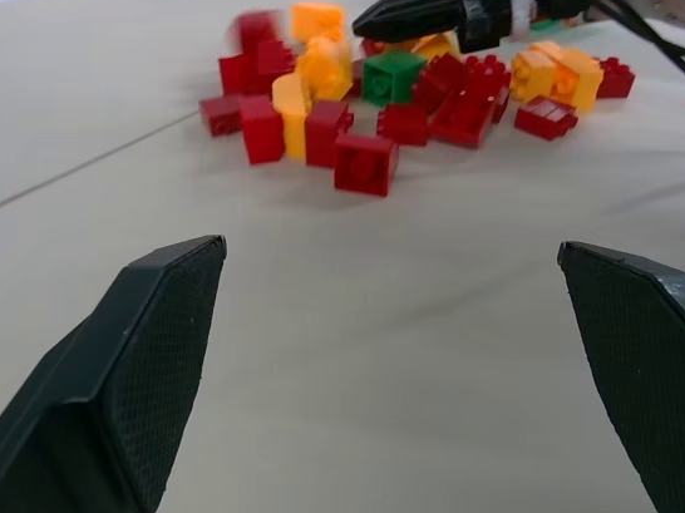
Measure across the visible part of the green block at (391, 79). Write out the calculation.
Physical size ≈ 4.0 cm
Opposite edges: (361, 79), (417, 79)
Size in the image = 417 - 361 = 56 px
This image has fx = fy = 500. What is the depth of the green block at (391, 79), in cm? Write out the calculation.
Distance from the camera = focal length × physical size / size in the image = 500 × 4.0 / 56 = 35.7 cm
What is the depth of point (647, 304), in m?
0.073
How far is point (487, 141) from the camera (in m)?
0.324
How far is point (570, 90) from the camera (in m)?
0.352
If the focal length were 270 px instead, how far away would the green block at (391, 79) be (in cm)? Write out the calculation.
Distance from the camera = focal length × physical size / size in the image = 270 × 4.0 / 56 = 19.3 cm
